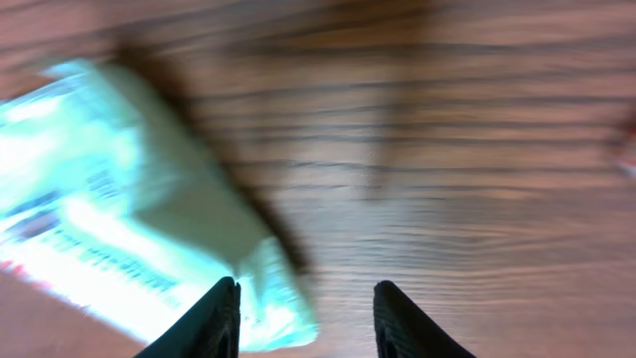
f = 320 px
From the look of it, pixel (554, 22) is seventy-three millimetres from the camera.
The camera's distance to pixel (206, 190) is greater than its distance to pixel (154, 17) by twenty-two millimetres.
The range from the camera to pixel (571, 142) is ninety millimetres.
Pixel (189, 195) sits ninety-eight millimetres from the camera.
From pixel (110, 191) to pixel (154, 17) it is forty-eight millimetres.
